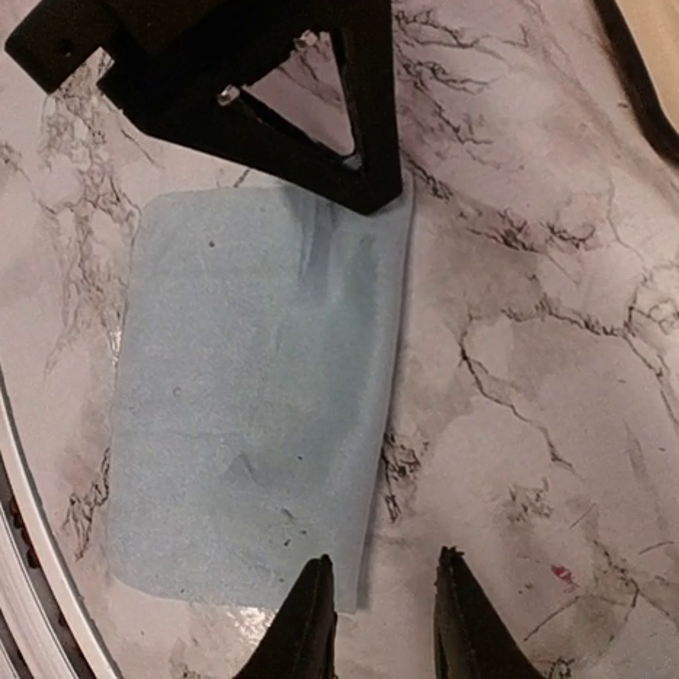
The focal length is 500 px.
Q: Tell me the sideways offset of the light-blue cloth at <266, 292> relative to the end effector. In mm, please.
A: 38 mm left
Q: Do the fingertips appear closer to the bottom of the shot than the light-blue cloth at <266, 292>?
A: yes
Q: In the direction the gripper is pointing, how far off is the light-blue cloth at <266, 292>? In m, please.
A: 0.089 m
